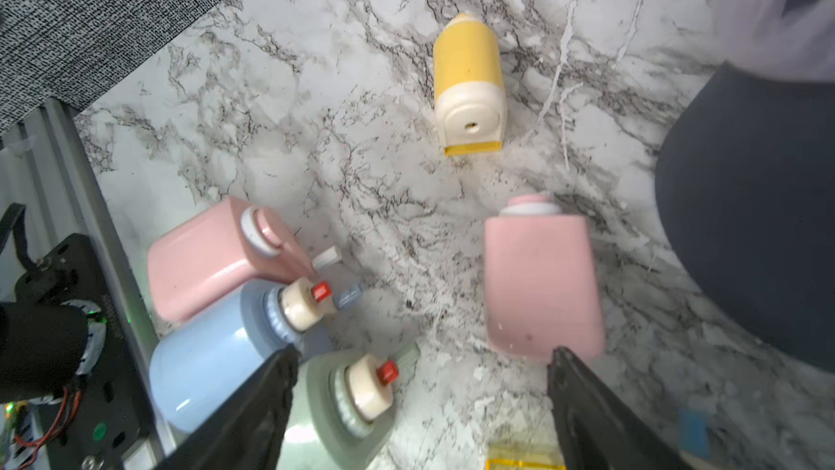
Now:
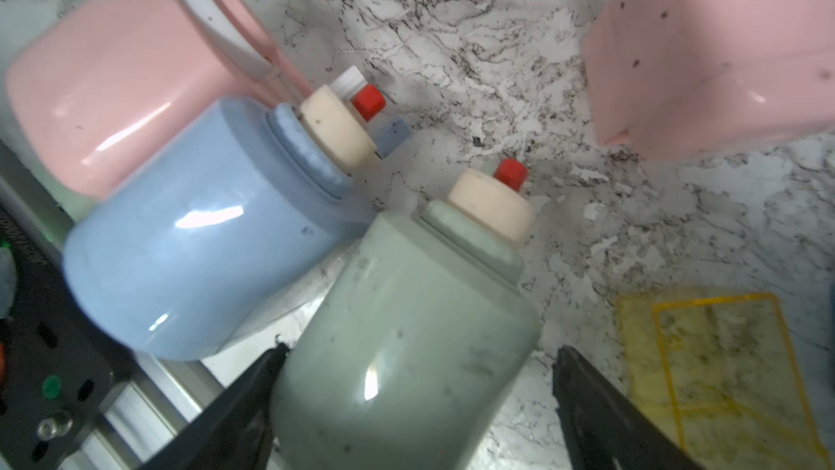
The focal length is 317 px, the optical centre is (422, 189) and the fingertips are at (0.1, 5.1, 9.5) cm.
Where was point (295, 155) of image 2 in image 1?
[270, 325]
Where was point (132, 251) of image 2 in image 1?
[181, 363]
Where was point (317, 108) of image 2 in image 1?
[289, 296]
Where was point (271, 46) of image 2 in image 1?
[281, 243]
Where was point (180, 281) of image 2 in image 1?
[200, 383]
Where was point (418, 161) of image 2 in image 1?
[368, 311]
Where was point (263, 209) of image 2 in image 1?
[245, 355]
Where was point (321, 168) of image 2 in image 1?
[280, 334]
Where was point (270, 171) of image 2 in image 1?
[253, 336]
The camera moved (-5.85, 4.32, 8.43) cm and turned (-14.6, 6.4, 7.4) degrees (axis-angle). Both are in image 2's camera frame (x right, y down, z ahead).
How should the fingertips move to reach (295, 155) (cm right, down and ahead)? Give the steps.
Match in image 1: (270, 325)
Lens distortion: small, but non-square pixels can throw off triangulation
Depth by eye ≈ 8.9 cm
Right of the camera = (x − centre x) × depth ÷ focal length = (295 − 422) × 8.9 ÷ 317 = -3.6 cm
Down from the camera = (y − centre y) × depth ÷ focal length = (155 − 189) × 8.9 ÷ 317 = -1.0 cm
From the fingertips = (right, down, depth) − fingertips = (-3.6, -1.0, 8.9) − (0.1, 5.1, 9.5) = (-3.7, -6.1, -0.6) cm
Would closing now pinch that exact spot? no
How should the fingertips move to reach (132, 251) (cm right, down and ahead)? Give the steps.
Match in image 1: (181, 363)
Lens distortion: small, but non-square pixels can throw off triangulation
Depth by eye ≈ 7.8 cm
Right of the camera = (x − centre x) × depth ÷ focal length = (132 − 422) × 7.8 ÷ 317 = -7.1 cm
Down from the camera = (y − centre y) × depth ÷ focal length = (251 − 189) × 7.8 ÷ 317 = 1.5 cm
From the fingertips = (right, down, depth) − fingertips = (-7.1, 1.5, 7.8) − (0.1, 5.1, 9.5) = (-7.2, -3.6, -1.7) cm
Would closing now pinch that exact spot? no
